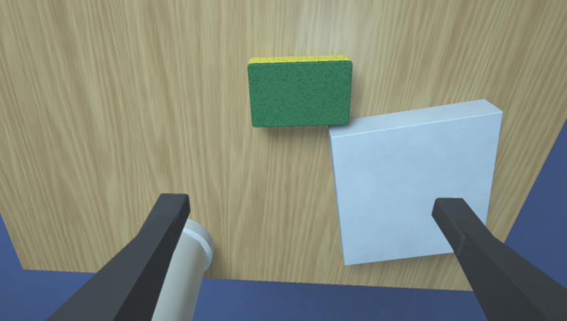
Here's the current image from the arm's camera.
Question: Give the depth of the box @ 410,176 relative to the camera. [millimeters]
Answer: roughly 363 millimeters

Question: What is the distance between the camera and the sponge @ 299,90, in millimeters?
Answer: roughly 326 millimeters

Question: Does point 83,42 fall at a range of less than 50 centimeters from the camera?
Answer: yep

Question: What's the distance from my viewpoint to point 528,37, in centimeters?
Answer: roughly 33.1 centimeters

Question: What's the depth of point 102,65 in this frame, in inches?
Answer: roughly 13.5 inches

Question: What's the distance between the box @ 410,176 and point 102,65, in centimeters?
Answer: roughly 32.7 centimeters

